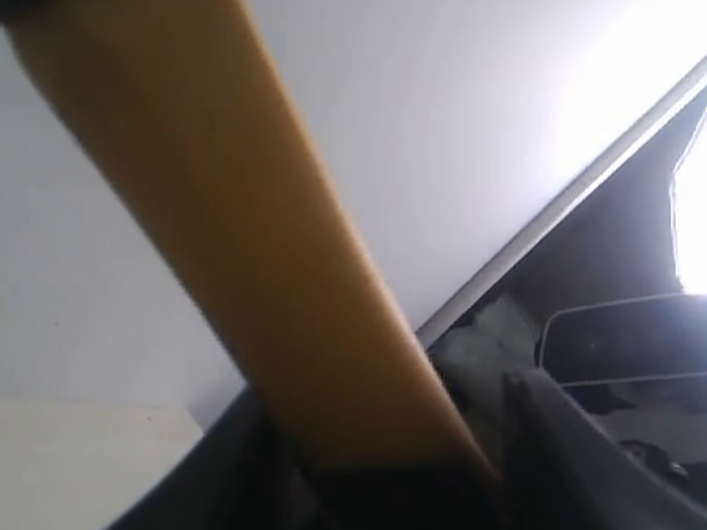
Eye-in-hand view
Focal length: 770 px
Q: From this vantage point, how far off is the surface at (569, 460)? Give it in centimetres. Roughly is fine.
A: Somewhere near 9 cm.
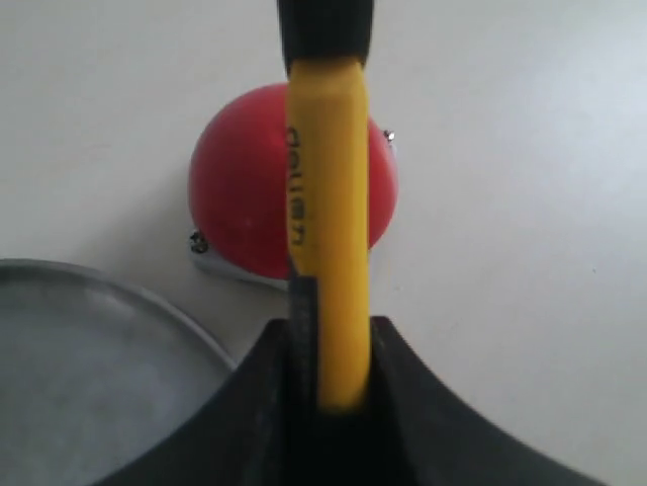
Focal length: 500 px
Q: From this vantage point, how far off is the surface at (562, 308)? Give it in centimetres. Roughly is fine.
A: Somewhere near 23 cm.
